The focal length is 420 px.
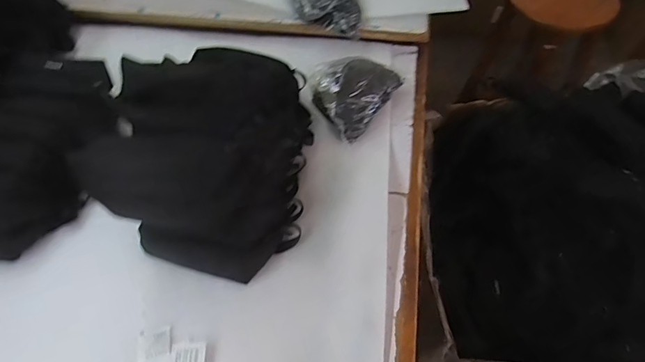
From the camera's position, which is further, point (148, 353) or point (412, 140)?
point (412, 140)

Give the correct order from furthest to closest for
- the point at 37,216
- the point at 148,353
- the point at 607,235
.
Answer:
the point at 607,235, the point at 37,216, the point at 148,353

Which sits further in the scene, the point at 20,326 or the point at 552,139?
the point at 552,139

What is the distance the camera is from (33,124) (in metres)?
0.59

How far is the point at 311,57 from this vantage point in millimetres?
798

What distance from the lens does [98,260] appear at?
1.863 ft

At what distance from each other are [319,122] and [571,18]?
0.88 m

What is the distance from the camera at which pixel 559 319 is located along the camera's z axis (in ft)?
2.51

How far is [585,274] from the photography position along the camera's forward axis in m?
0.79

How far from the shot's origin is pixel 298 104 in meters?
0.68

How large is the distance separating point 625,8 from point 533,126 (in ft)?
5.74

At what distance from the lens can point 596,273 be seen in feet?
2.58

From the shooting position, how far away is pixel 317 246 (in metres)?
0.56

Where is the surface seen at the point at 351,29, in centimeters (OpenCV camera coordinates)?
(5.3, -27.5, 76.1)

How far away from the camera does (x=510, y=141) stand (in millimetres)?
881

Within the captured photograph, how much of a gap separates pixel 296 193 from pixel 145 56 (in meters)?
0.45

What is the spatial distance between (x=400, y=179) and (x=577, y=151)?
0.41 m

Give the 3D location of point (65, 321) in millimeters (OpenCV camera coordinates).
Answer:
(-321, 175, 524)

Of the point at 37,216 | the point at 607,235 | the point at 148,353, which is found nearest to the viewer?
the point at 148,353

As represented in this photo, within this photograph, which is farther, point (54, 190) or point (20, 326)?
point (54, 190)

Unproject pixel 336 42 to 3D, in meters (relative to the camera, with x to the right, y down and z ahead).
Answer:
(0.026, -0.258, 0.776)

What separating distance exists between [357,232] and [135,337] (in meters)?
0.31

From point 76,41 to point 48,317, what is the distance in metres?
0.56
